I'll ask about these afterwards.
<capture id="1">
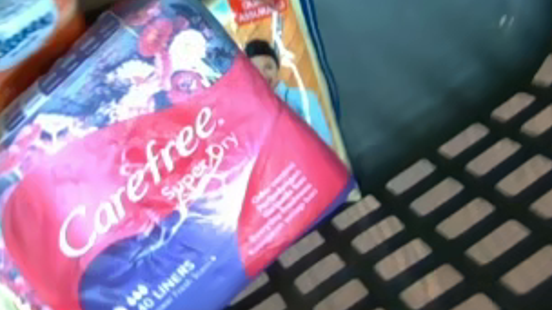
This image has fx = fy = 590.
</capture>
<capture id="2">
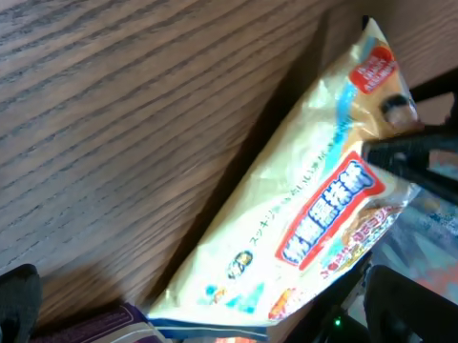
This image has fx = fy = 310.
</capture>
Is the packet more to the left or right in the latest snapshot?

right

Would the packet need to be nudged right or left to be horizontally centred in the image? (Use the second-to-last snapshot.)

right

